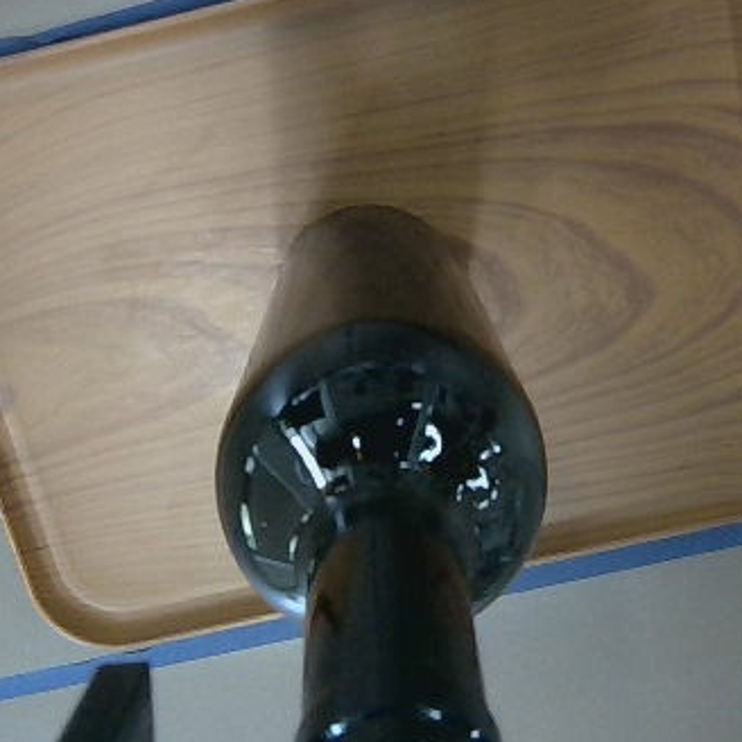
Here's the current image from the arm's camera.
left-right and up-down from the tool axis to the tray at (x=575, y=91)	Right by 5.8 centimeters, up by 11.1 centimeters
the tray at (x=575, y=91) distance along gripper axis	21.0 centimeters
